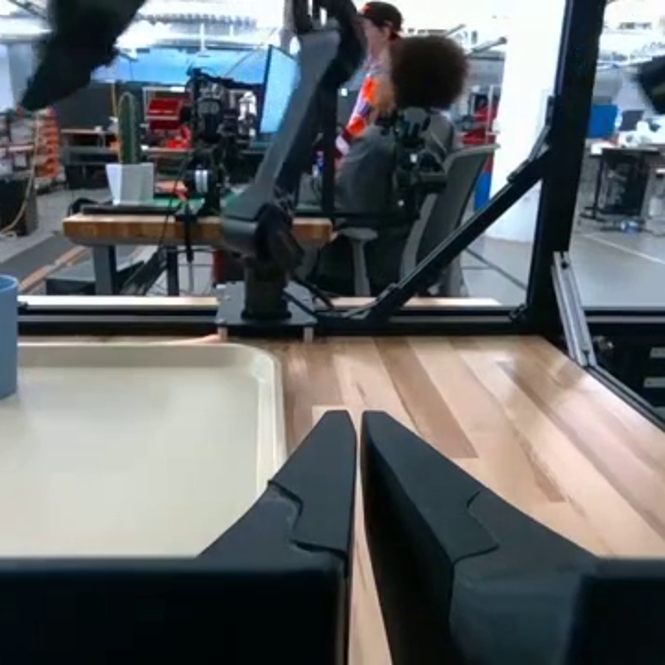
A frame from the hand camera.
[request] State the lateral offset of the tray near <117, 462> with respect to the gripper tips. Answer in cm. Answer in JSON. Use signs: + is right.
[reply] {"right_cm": -16.8}
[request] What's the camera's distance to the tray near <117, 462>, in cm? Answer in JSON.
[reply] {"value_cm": 46.9}
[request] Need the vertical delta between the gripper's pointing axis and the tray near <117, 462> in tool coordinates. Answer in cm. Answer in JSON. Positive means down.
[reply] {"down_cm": 19.7}
